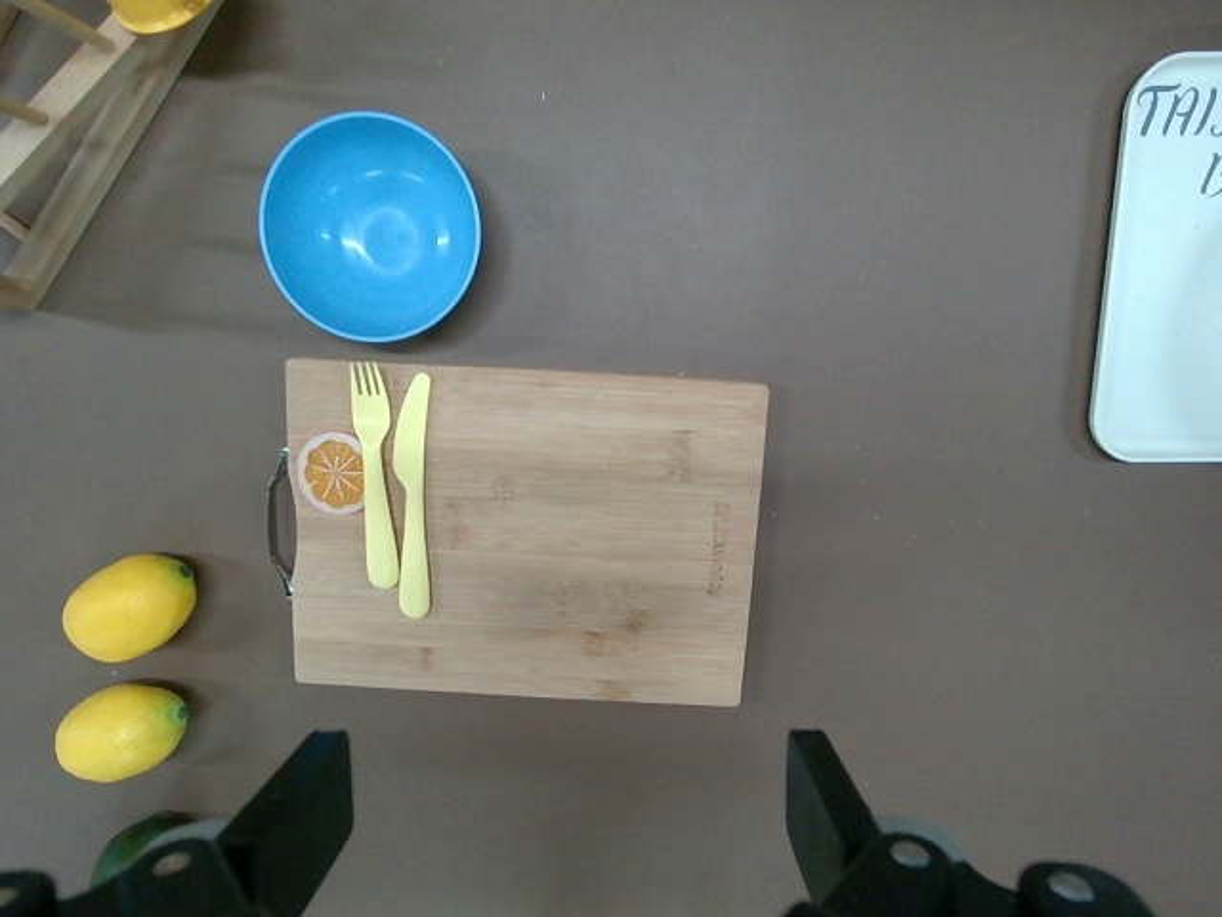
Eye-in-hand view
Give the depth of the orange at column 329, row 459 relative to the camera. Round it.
51 cm
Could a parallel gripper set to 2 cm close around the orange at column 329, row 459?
No
